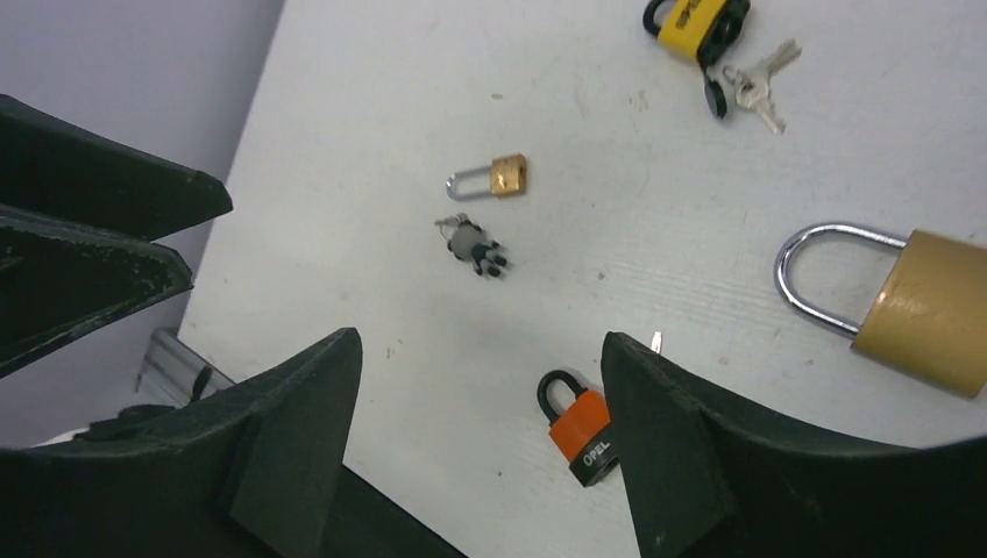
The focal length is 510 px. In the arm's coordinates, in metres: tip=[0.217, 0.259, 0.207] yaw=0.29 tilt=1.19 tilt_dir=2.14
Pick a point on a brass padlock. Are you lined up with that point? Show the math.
Brass padlock: at (920, 334)
Where the gripper would land, going straight down: (663, 369)
Error right in the picture: about 0.125 m
Error up in the picture: about 0.013 m
Picture right, in the arm's axes = (cos(yaw), sin(yaw)) = (cos(0.29), sin(0.29)) = (0.958, 0.286)
Picture up, in the arm's axes = (-sin(yaw), cos(yaw)) = (-0.286, 0.958)
Move = error right * picture right + error up * picture up = 0.125 * (0.958, 0.286) + 0.013 * (-0.286, 0.958) = (0.116, 0.048) m
Goal = tip + move = (0.217, 0.259) + (0.116, 0.048) = (0.333, 0.307) m
Distance to move = sqrt(0.116^2 + 0.048^2) = 0.126 m
Lined up (within 0.02 m)? 0.126 >= 0.02, so no
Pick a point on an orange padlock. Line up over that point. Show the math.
Orange padlock: at (581, 427)
Where the gripper would land, going straight down: (663, 369)
Error right in the picture: about -0.047 m
Error up in the picture: about -0.035 m
Picture right, in the arm's axes = (cos(yaw), sin(yaw)) = (cos(0.29), sin(0.29)) = (0.958, 0.286)
Picture up, in the arm's axes = (-sin(yaw), cos(yaw)) = (-0.286, 0.958)
Move = error right * picture right + error up * picture up = -0.047 * (0.958, 0.286) + (-0.035) * (-0.286, 0.958) = (-0.035, -0.047) m
Goal = tip + move = (0.217, 0.259) + (-0.035, -0.047) = (0.182, 0.212) m
Distance to move = sqrt((-0.035)^2 + (-0.047)^2) = 0.059 m
Lined up already (within 0.02 m)? 0.059 >= 0.02, so no
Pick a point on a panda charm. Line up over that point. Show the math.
Panda charm: at (470, 247)
Where the gripper would land, going straight down: (663, 369)
Error right in the picture: about -0.136 m
Error up in the picture: about 0.097 m
Picture right, in the arm's axes = (cos(yaw), sin(yaw)) = (cos(0.29), sin(0.29)) = (0.958, 0.286)
Picture up, in the arm's axes = (-sin(yaw), cos(yaw)) = (-0.286, 0.958)
Move = error right * picture right + error up * picture up = -0.136 * (0.958, 0.286) + 0.097 * (-0.286, 0.958) = (-0.158, 0.054) m
Goal = tip + move = (0.217, 0.259) + (-0.158, 0.054) = (0.059, 0.313) m
Distance to move = sqrt((-0.158)^2 + 0.054^2) = 0.167 m
Lined up already (within 0.02 m)? 0.167 >= 0.02, so no
